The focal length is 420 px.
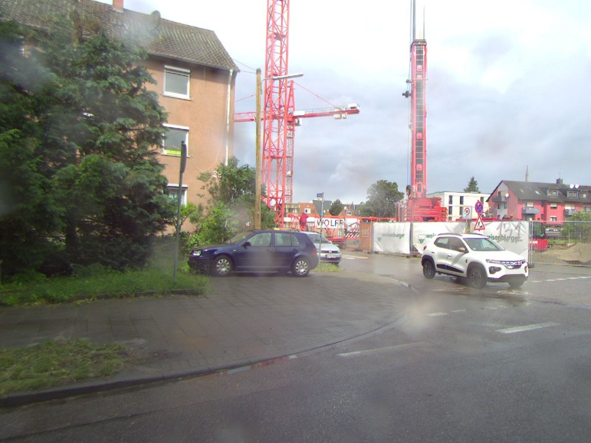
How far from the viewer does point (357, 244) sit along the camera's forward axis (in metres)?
30.1

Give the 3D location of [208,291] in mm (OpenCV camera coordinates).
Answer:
(-1820, 1419, 9020)

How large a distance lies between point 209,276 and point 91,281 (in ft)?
10.7

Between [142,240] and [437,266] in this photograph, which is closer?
[142,240]

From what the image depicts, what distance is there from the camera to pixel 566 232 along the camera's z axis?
76.5m

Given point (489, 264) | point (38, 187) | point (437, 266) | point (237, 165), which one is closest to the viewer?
point (38, 187)

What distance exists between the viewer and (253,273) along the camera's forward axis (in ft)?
42.1

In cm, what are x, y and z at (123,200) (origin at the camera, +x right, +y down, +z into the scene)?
(-430, -50, 1091)

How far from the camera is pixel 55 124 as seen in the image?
10.5 m

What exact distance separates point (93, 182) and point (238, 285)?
3725 millimetres

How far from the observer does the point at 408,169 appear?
110 feet

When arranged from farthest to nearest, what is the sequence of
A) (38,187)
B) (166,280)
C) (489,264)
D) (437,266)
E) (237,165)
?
(237,165) → (437,266) → (489,264) → (166,280) → (38,187)

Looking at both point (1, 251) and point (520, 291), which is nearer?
point (1, 251)

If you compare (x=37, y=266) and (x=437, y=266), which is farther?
(x=437, y=266)

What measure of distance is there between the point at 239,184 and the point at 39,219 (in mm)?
11822

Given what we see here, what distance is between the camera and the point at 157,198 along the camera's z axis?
427 inches

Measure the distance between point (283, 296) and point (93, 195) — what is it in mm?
4558

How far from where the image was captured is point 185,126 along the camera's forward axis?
21.6m

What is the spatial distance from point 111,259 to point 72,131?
3.10 metres

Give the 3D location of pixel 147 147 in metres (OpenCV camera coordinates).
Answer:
(-4.02, -1.95, 11.93)

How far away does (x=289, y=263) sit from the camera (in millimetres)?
13180

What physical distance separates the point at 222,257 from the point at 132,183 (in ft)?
10.5

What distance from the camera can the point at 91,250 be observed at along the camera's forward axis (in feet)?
35.3
